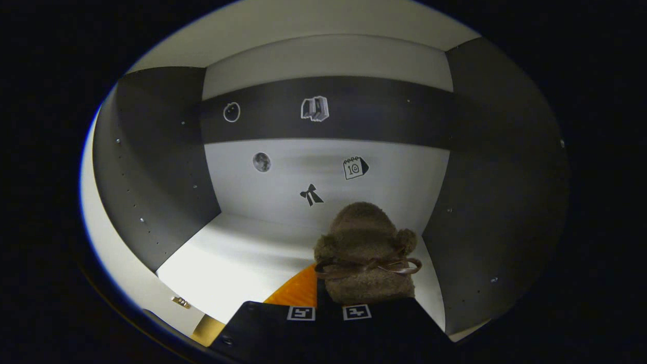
1. Does the camera see the spot at x=445, y=124 at a greater distance than the spot at x=249, y=172?
A) Yes B) No
B
2. What is the Euclidean distance between the spot at x=425, y=154 and the spot at x=312, y=260?
A) 80.4 centimeters B) 47.4 centimeters C) 136.4 centimeters D) 28.0 centimeters
D
3. From where this photo was taken, how far away is the spot at x=312, y=260?
A) 25.5 centimeters B) 3.1 centimeters C) 12.6 centimeters D) 6.2 centimeters
A
4. I'd like the distance from the camera to the spot at x=320, y=170.
A) 28.1 centimeters B) 46.5 centimeters
A
5. For the spot at x=200, y=126 and the spot at x=417, y=106, how much farther from the camera is the first?
A) 6.9 centimeters B) 3.4 centimeters
A
6. Work out how far the spot at x=425, y=154 is from the camera's viewpoint.
A) 37.6 centimeters B) 23.4 centimeters C) 14.6 centimeters
B
